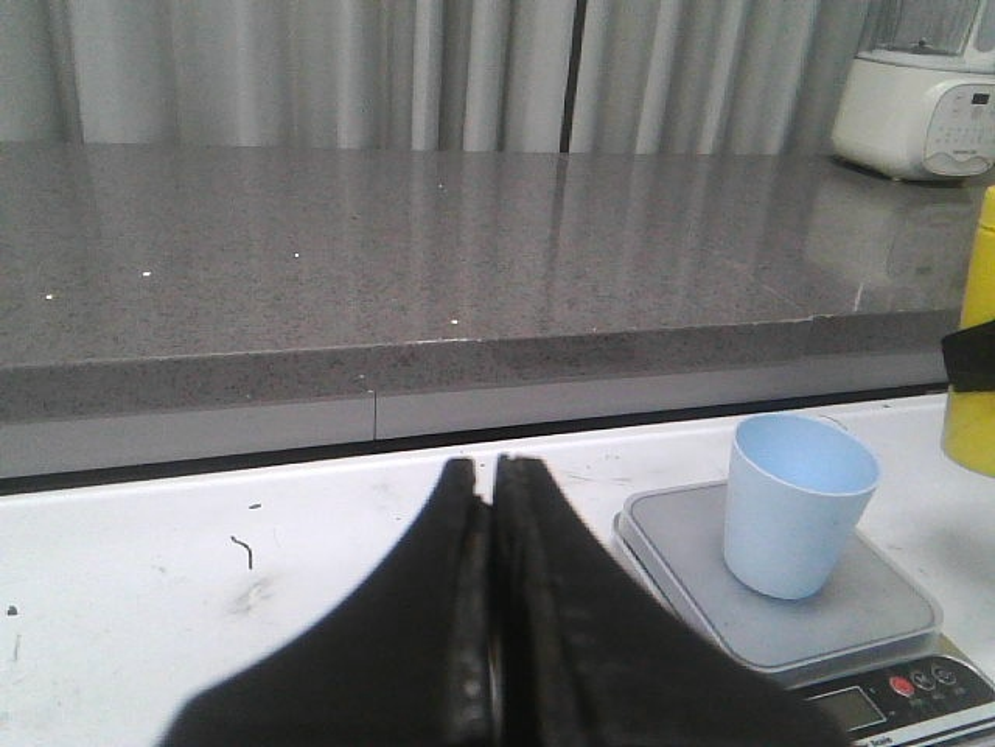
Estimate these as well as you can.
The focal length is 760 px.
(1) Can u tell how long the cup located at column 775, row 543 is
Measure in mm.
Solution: Somewhere around 102 millimetres.
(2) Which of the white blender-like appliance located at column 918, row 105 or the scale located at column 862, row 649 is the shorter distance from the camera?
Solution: Pretty sure it's the scale.
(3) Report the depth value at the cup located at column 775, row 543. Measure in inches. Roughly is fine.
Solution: It's 16 inches away.
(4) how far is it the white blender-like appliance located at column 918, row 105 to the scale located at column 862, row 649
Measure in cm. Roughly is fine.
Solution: 98 centimetres
